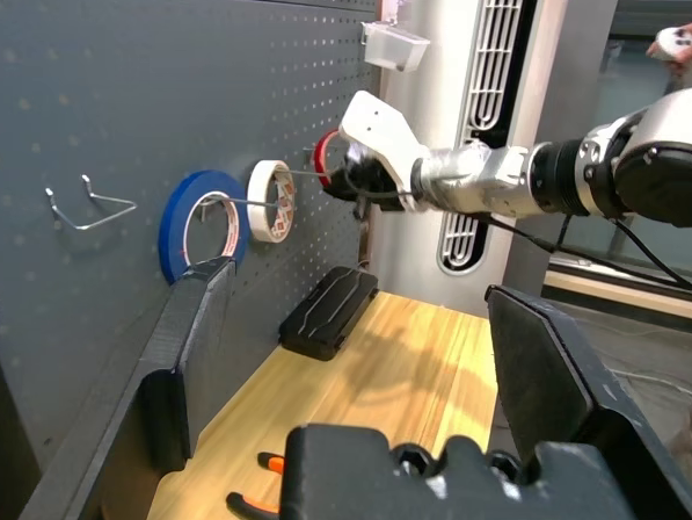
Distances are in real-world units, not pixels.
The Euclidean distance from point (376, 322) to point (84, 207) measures four hundred sixty-one millimetres.
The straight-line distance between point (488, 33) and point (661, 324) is one thousand six hundred fifty millimetres.
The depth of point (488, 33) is eight hundred seventeen millimetres.
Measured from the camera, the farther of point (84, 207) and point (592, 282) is point (592, 282).
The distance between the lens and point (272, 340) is five hundred ninety-five millimetres.
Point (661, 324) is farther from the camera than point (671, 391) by three hundred thirty-seven millimetres.
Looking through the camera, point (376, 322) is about six hundred eighty-one millimetres away.
